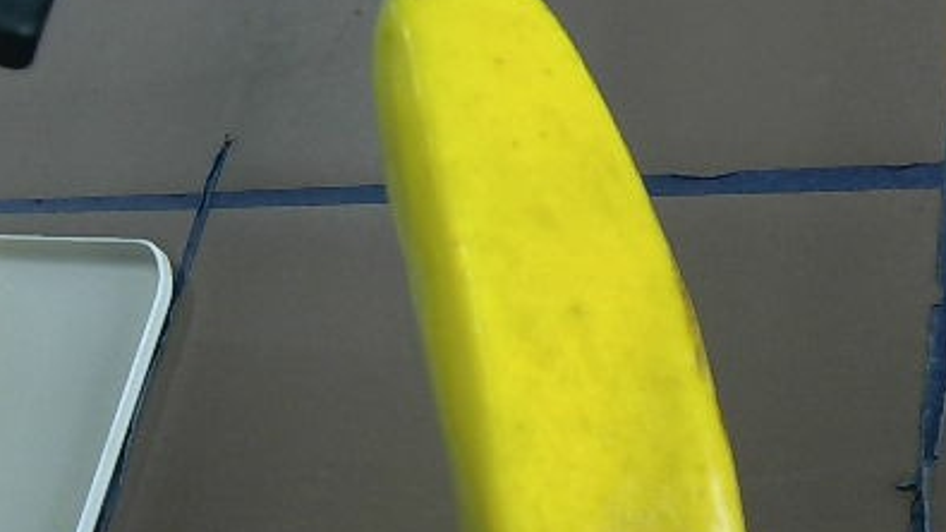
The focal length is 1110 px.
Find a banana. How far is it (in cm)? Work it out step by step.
Location: (590, 449)
Edge pixels: (441, 417), (707, 370)
Apparent span = sqrt((707 - 441)^2 + (417 - 370)^2) = 270 px
True span: about 3.2 cm
Depth = focal length * true span / apparent span = 1110 * 3.2 / 270 = 13.2 cm
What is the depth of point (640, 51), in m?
0.49
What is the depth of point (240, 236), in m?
0.59
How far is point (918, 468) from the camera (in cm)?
36.2
